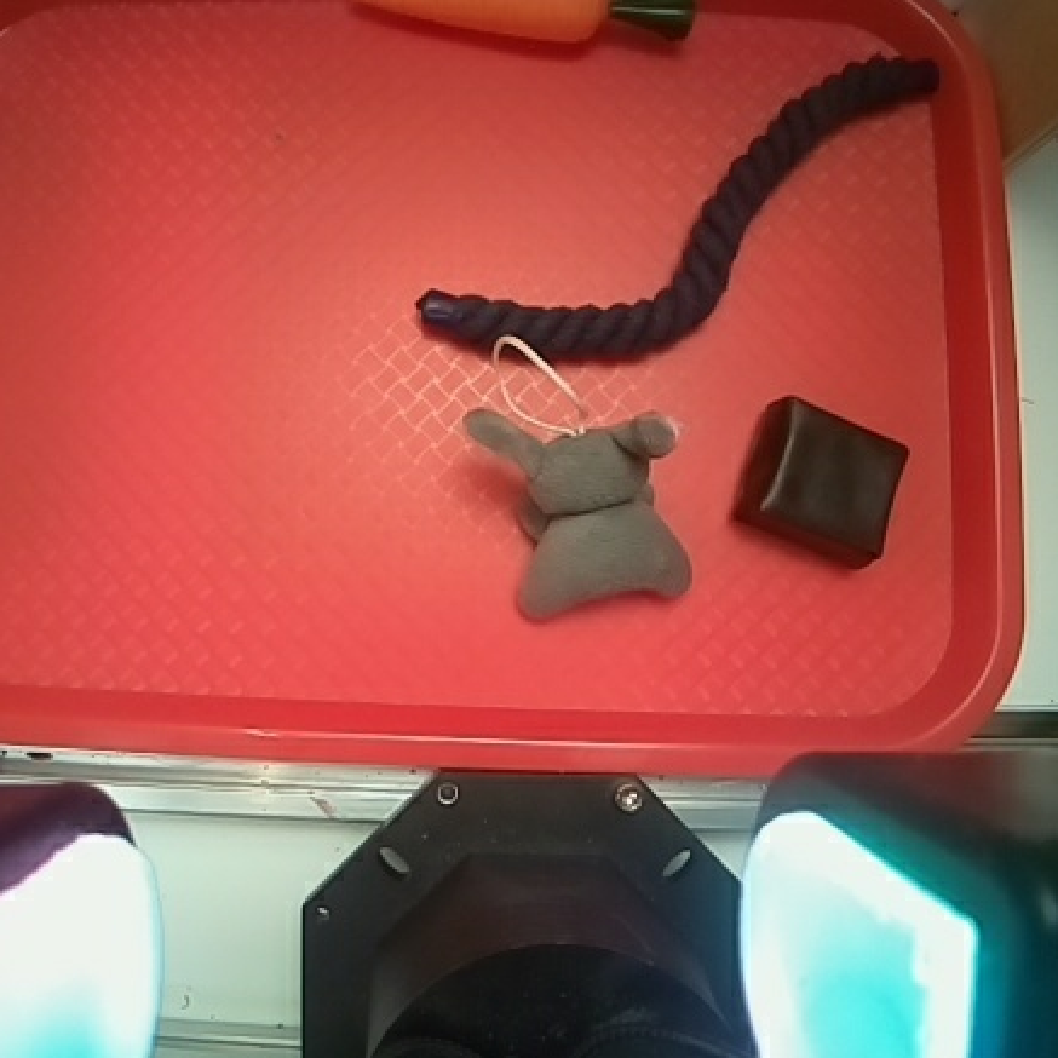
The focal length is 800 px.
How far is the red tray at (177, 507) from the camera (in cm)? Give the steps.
Actual size ≈ 27.3 cm
Opposite edges: (434, 30), (434, 763)
Apparent size = 763 - 30 = 733 px
Distance = focal length × actual size / apparent size = 800 × 27.3 / 733 = 29.8 cm
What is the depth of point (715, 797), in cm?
27.9
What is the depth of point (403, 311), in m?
0.292
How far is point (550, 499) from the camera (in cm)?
25.9
